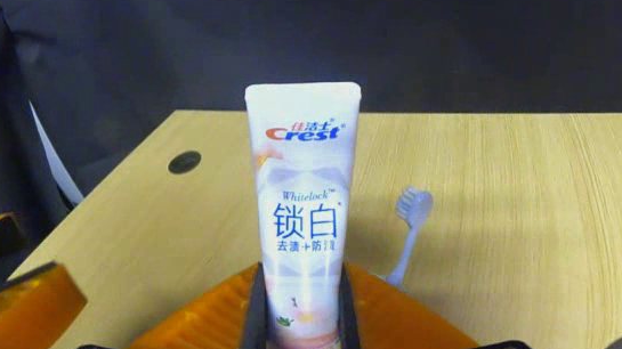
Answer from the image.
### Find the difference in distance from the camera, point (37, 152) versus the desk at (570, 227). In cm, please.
By about 35.7cm.

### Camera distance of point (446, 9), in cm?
Estimated at 33.0cm.

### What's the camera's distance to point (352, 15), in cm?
Roughly 37.9cm.

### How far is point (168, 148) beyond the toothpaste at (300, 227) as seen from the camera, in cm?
38.1cm more distance.

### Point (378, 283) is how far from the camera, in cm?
About 13.5cm.

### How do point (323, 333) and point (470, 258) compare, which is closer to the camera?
Point (323, 333), I think.

